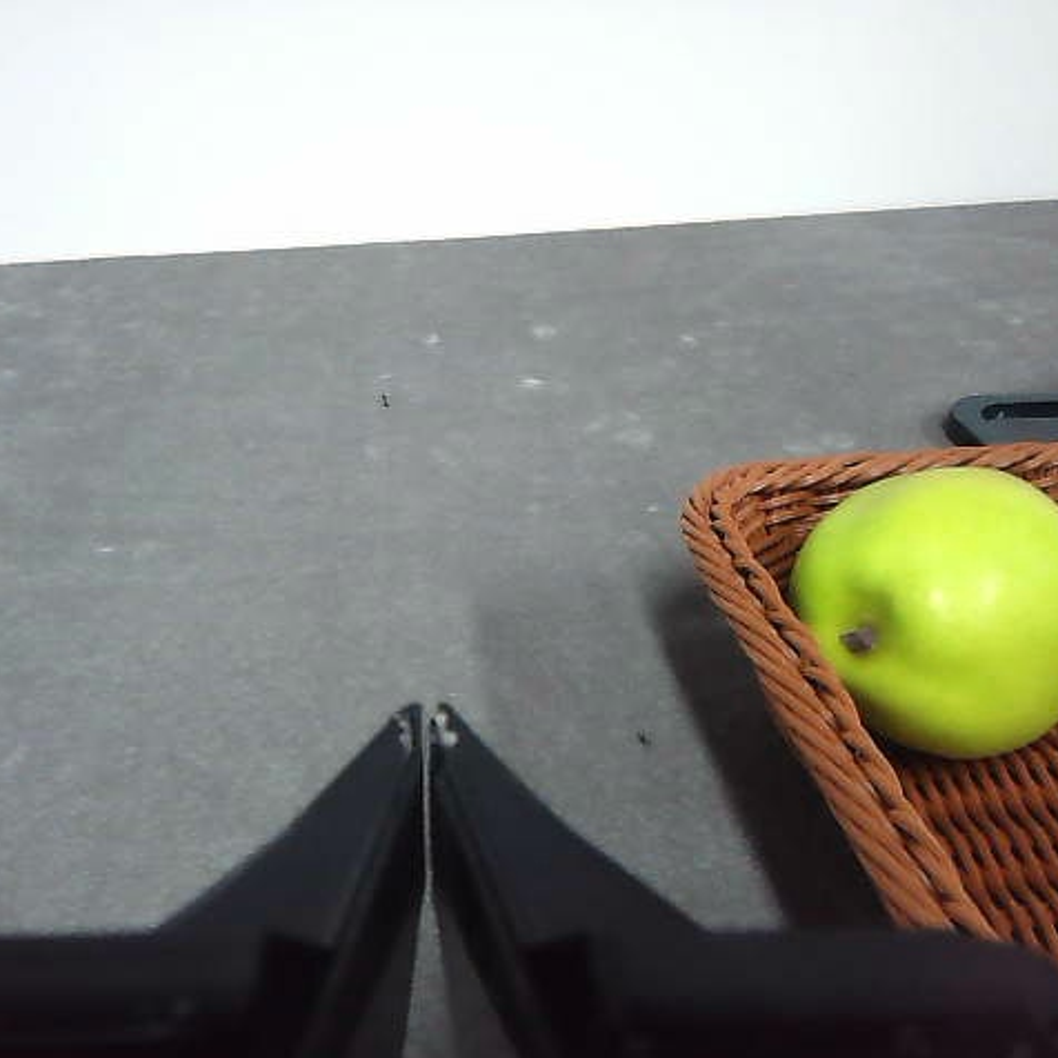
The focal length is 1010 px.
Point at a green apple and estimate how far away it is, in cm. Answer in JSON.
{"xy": [959, 607], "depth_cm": 23.2}
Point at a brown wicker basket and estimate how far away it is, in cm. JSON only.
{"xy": [765, 603], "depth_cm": 24.7}
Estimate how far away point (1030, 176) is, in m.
0.75
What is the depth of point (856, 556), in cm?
24.8
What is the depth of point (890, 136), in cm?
73.0
